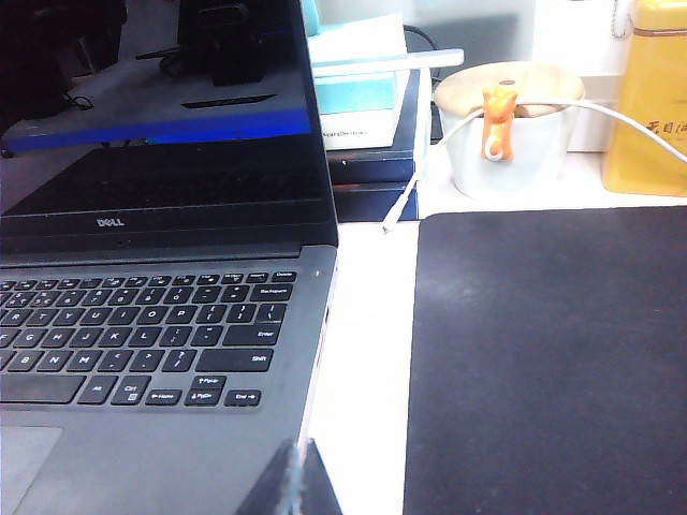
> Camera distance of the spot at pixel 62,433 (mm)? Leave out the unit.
237
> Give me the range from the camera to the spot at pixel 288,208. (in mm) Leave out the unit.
328
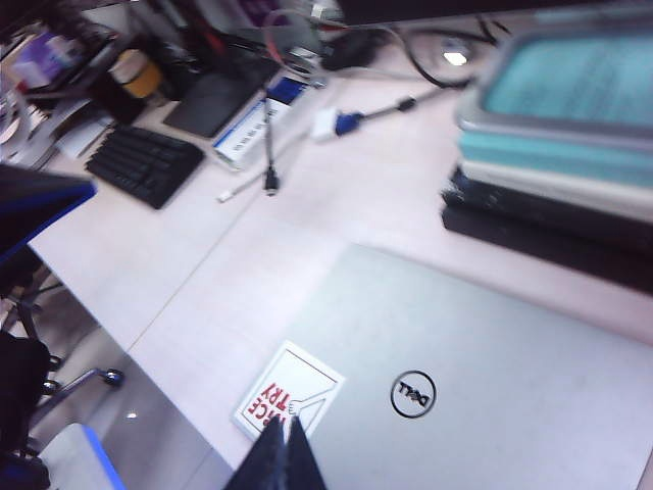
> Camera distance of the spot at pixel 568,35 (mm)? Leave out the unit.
440
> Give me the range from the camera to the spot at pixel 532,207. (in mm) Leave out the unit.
417
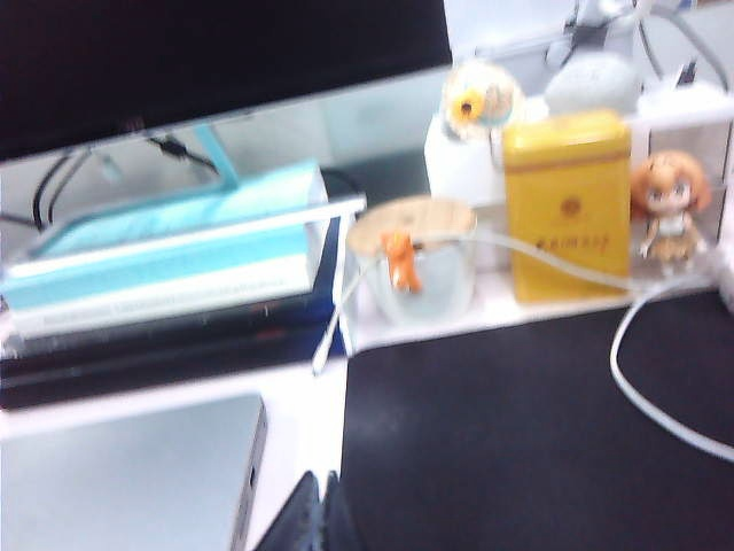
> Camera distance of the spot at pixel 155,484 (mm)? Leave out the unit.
303
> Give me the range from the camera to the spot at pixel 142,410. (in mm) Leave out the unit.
395
